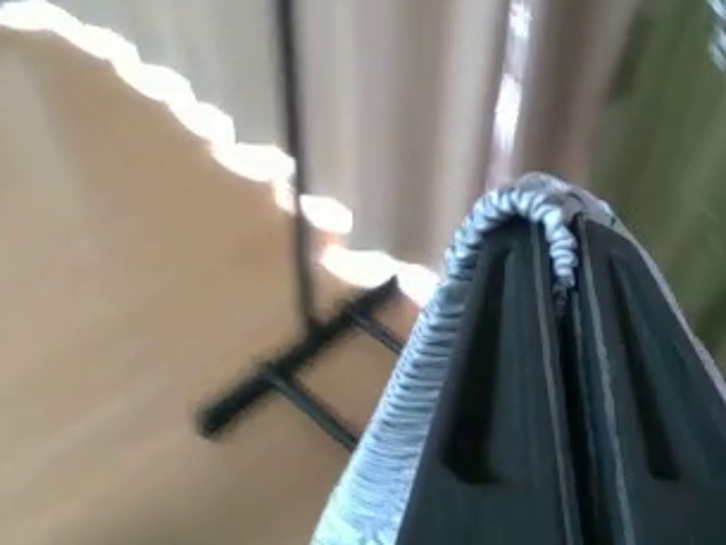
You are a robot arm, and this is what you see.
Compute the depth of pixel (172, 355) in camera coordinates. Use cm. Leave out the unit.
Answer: 112.8
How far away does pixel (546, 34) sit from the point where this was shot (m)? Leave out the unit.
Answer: 0.762
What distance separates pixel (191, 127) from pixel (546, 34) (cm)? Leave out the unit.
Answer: 81.7
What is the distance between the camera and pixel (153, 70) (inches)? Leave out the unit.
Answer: 54.1
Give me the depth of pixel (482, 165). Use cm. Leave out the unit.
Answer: 95.2
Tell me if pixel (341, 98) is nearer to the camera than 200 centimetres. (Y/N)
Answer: Y
